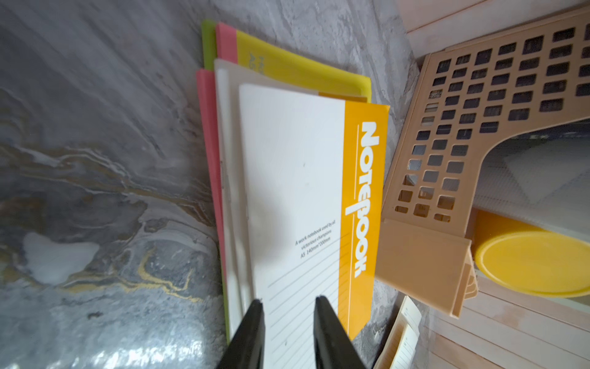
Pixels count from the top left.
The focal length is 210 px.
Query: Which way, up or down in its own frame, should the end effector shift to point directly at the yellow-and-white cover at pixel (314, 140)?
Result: up
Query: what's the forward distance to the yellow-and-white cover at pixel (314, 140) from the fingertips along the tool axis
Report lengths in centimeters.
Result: 5
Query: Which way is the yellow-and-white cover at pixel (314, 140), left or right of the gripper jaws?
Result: right
